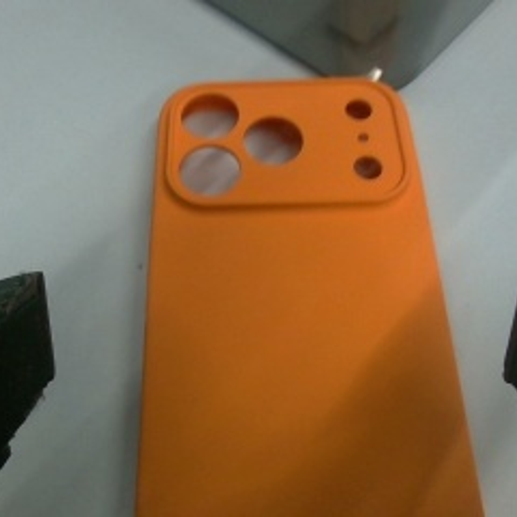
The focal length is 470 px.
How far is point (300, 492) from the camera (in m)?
0.102
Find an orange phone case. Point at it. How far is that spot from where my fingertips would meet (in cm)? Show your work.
Where the fingertips would meet: at (277, 289), depth ≈ 11.4 cm
Orange phone case: at (304, 414), depth ≈ 10.7 cm
Ahead = object depth − fingertip depth = 10.7 − 11.4 = -0.7 cm
Right of the fingertips ≈ 0.6 cm
Down from the fingertips ≈ 2.8 cm
Total distance = √(ahead² + right² + down²) = √((-0.7)² + 0.6² + 2.8²) = 2.9 cm
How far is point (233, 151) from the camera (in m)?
0.132
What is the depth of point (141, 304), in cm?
13.2
